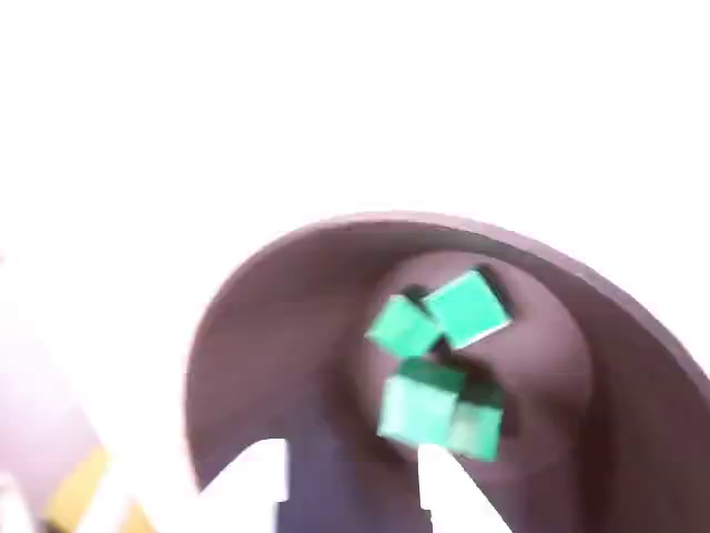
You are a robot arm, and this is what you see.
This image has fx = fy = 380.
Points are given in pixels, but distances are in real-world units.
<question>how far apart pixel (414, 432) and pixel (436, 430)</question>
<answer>Approximately 0.9 cm</answer>
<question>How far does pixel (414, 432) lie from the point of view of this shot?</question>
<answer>Approximately 15.0 cm</answer>
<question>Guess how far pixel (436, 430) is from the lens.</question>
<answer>Approximately 14.6 cm</answer>
